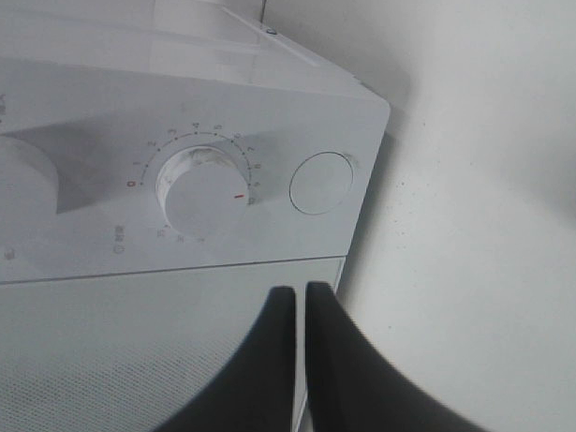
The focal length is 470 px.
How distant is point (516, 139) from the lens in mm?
181

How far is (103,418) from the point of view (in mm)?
259

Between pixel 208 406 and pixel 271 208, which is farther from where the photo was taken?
pixel 271 208

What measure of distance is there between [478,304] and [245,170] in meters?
0.113

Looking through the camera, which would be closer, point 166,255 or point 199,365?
point 166,255

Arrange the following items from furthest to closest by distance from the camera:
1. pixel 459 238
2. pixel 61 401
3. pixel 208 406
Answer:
pixel 61 401 → pixel 459 238 → pixel 208 406

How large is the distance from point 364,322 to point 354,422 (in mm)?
202

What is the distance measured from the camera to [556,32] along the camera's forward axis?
0.169 metres

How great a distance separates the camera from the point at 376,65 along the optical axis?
0.263 m

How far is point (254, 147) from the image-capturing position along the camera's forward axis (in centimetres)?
20.7

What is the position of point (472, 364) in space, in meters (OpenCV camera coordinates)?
(0.075, 0.061, 0.195)

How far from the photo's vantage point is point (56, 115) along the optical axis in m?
0.171

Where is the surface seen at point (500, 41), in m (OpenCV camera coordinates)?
(0.087, -0.072, 0.191)

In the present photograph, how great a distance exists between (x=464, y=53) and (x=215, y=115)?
4.47 inches

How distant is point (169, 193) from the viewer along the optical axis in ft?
0.615

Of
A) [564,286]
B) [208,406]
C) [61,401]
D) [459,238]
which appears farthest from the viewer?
[61,401]

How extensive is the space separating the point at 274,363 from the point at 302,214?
0.515ft

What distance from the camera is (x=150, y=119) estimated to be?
184mm

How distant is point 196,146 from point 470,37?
0.129 metres

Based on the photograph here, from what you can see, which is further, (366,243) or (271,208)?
(366,243)

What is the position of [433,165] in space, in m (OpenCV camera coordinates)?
(0.068, -0.024, 0.220)

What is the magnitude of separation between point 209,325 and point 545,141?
183 millimetres

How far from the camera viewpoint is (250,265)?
0.243m
